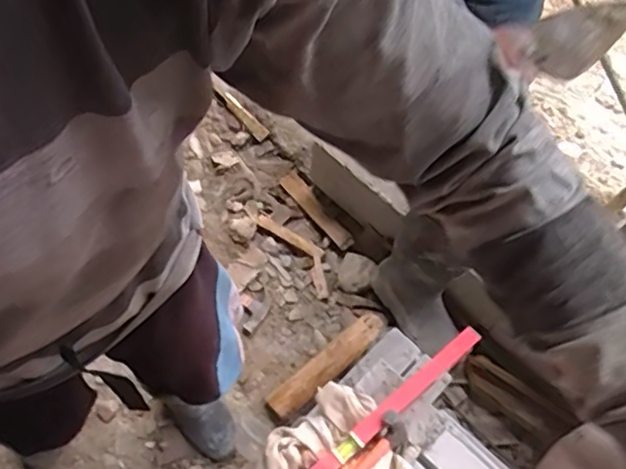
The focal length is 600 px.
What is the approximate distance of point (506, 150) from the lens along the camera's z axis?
342mm

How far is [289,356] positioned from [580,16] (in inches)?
37.98

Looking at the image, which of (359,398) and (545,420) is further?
(545,420)

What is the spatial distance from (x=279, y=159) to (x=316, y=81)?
139.8cm

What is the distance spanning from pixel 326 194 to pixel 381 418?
31.32 inches

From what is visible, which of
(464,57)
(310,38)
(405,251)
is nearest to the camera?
(310,38)

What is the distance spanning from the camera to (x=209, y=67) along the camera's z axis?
0.25 metres

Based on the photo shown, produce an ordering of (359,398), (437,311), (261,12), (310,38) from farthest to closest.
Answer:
(437,311) → (359,398) → (310,38) → (261,12)

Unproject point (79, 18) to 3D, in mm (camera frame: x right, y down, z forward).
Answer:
(-74, -69, 193)

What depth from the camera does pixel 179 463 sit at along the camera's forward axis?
1320mm

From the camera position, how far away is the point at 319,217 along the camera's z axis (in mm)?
1589

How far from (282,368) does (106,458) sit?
0.44 m

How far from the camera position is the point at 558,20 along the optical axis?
812 millimetres

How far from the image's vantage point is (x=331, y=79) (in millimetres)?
278

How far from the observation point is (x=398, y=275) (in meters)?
1.42

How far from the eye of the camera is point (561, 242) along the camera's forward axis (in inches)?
13.24

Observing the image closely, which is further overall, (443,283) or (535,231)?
(443,283)

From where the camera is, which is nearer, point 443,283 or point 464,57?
point 464,57

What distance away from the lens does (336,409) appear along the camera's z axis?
956 millimetres

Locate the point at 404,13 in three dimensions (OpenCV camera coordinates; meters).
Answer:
(0.040, -0.098, 0.271)

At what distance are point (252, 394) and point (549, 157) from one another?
116.6cm

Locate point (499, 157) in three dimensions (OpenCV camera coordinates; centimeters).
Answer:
(10.6, -4.4, 34.5)

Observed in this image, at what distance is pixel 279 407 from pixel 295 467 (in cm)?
42.7
